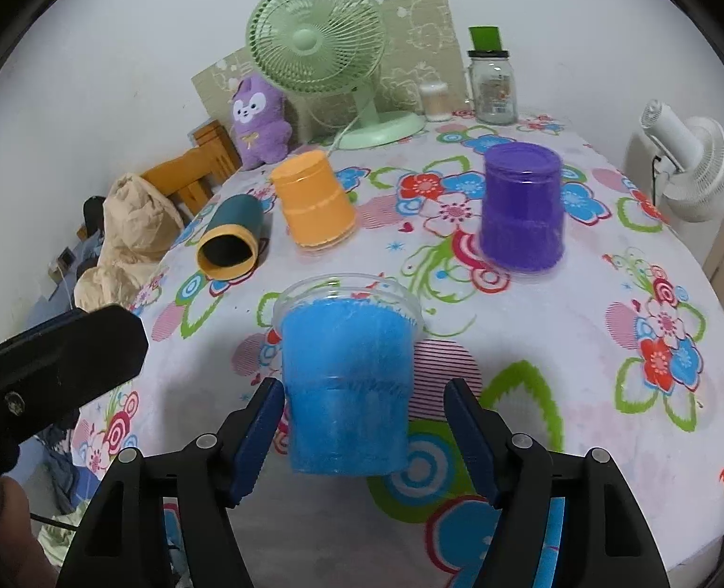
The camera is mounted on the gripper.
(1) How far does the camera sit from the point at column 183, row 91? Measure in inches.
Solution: 19.7 inches
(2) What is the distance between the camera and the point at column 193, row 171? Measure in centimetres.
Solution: 63.8 centimetres
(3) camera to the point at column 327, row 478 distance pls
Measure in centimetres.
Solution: 13.4 centimetres
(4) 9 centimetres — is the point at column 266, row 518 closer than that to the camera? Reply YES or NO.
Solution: NO
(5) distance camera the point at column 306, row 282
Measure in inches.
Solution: 9.8 inches
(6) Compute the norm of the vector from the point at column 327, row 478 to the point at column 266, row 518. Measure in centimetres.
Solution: 4.7 centimetres
